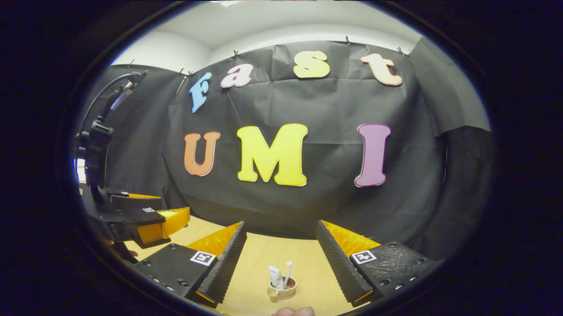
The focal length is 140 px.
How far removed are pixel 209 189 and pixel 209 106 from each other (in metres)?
0.557

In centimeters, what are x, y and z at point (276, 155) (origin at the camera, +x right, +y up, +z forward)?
(-2.8, 3.4, 62.7)

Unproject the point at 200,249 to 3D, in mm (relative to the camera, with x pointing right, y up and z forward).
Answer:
(-67, -81, 76)

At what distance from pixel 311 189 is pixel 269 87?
2.049 feet

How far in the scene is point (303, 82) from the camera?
60.9cm

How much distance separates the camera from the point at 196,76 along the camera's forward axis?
74.0 centimetres

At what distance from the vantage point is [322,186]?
0.589 metres

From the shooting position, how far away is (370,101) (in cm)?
53.0

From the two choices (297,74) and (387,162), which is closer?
(387,162)

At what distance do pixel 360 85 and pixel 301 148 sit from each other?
1.673ft

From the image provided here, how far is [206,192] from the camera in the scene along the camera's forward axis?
2.251 ft

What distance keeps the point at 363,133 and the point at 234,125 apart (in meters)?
0.624

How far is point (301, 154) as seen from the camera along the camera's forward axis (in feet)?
1.973

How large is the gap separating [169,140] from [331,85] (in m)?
1.105

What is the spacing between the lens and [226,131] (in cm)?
67.6

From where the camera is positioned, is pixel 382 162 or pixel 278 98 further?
pixel 278 98

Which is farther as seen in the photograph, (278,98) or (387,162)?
(278,98)

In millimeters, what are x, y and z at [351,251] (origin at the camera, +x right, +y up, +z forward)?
(52, -77, 75)

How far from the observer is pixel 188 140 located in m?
0.705

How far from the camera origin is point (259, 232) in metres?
0.675

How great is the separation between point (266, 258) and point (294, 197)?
0.349 meters
